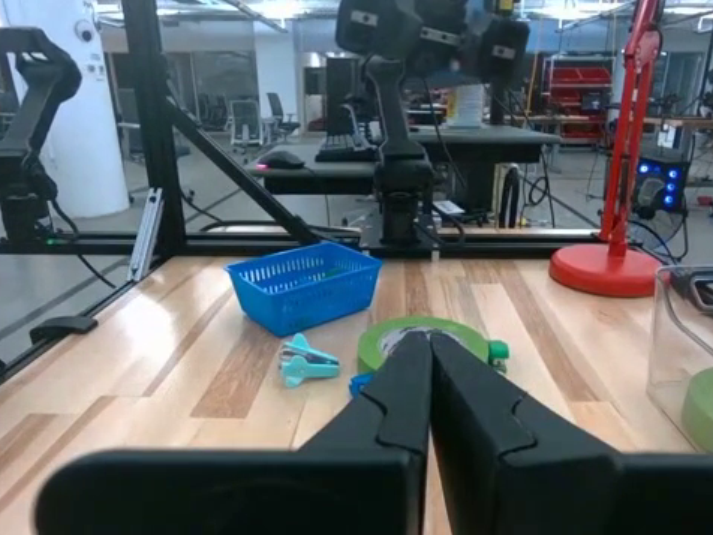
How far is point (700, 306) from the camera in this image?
41.6 centimetres

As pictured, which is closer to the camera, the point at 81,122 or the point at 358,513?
the point at 358,513

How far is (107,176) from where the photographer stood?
3.882m

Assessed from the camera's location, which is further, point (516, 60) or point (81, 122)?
point (81, 122)

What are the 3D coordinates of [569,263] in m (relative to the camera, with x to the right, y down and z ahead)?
(0.292, -0.006, 0.648)

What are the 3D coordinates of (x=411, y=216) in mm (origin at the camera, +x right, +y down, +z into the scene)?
(85, -78, 744)

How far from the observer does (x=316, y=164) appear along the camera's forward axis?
4.021 feet

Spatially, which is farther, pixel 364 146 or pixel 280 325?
pixel 364 146

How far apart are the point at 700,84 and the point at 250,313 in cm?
509.7

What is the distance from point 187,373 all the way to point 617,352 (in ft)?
1.367

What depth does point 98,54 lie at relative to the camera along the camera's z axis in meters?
3.598

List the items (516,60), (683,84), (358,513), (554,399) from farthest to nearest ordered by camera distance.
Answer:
1. (683,84)
2. (516,60)
3. (554,399)
4. (358,513)

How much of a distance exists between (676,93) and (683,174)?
3.541 ft

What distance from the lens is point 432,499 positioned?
308 mm

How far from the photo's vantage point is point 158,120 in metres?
0.721

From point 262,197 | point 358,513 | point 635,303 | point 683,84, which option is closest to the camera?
point 358,513

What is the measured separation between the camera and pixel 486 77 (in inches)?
19.28

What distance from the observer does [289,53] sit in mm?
4270

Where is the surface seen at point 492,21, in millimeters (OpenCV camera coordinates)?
(133, -240, 467)

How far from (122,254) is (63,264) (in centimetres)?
294.1

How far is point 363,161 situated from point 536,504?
1.256 meters

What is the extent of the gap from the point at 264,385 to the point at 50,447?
161mm

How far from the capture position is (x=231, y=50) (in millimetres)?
4297
